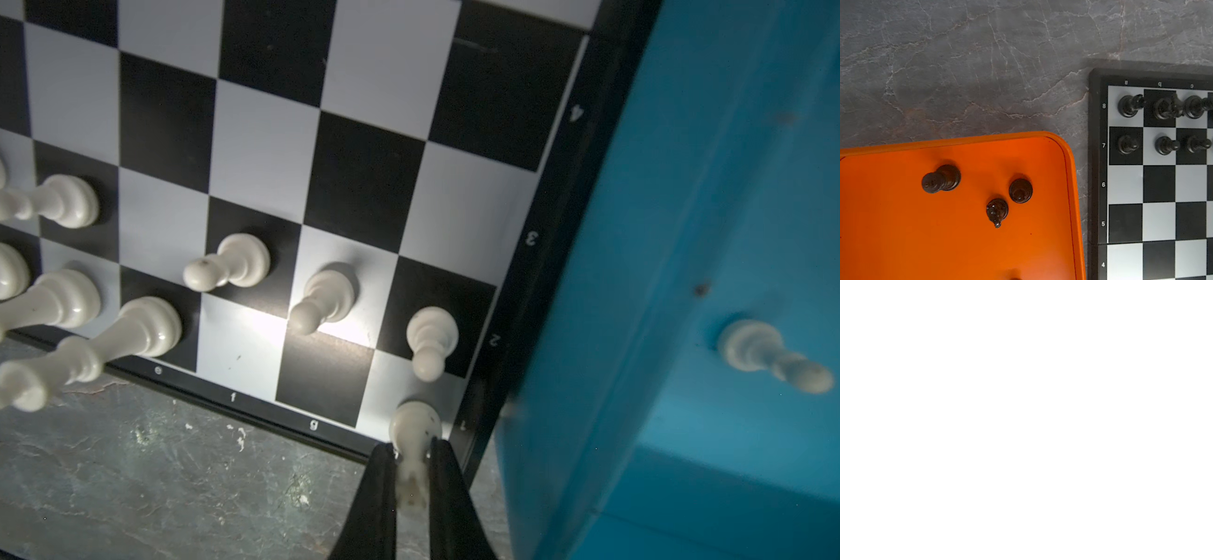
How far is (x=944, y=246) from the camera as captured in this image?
0.23 metres

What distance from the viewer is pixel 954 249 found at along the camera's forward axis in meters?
0.23

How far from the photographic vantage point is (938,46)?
0.785 ft

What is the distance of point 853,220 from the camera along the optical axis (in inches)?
9.16

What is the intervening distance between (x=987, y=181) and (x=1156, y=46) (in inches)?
7.62

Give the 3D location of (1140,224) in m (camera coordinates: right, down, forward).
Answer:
(0.101, 0.070, 0.214)

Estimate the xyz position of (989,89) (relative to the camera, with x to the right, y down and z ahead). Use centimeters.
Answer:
(-2.9, -4.0, 23.7)

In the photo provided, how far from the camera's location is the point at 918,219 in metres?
0.23

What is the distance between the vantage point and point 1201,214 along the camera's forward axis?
8.36 inches

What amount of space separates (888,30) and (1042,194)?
6.90 inches

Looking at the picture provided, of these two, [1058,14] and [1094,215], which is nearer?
[1094,215]

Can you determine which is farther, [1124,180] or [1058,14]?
[1058,14]

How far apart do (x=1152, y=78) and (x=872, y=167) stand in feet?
0.79

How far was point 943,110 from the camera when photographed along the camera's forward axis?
0.24 metres

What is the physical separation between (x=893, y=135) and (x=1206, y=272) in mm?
295

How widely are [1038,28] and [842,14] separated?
5.95 inches

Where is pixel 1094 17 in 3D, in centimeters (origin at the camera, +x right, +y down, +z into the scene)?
(6.4, -10.4, 23.7)

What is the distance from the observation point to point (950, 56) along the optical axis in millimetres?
239

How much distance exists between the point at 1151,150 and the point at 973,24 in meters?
0.18

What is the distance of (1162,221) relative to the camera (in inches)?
8.39
